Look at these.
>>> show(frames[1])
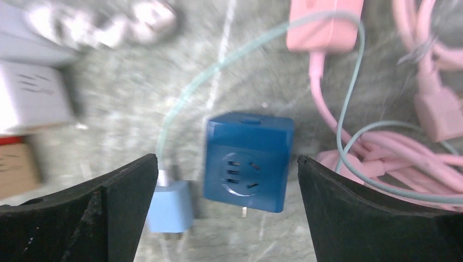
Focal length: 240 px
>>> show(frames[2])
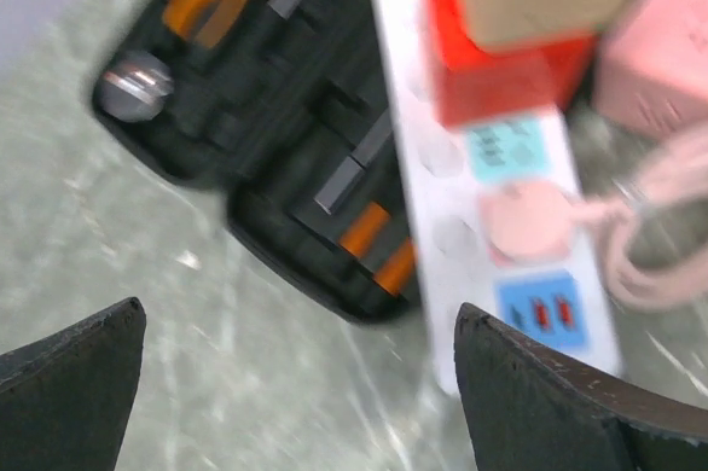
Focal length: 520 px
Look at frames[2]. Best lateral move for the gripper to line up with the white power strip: right.
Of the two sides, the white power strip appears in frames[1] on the left.
